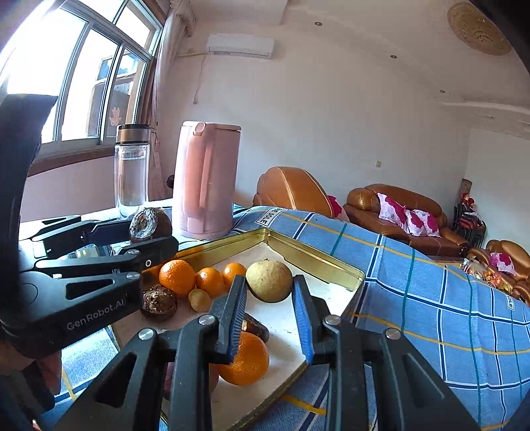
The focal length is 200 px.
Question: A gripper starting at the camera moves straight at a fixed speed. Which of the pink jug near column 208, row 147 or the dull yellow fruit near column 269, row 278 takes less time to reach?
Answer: the dull yellow fruit

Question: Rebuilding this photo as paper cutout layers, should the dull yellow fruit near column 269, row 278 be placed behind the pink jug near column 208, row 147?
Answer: no

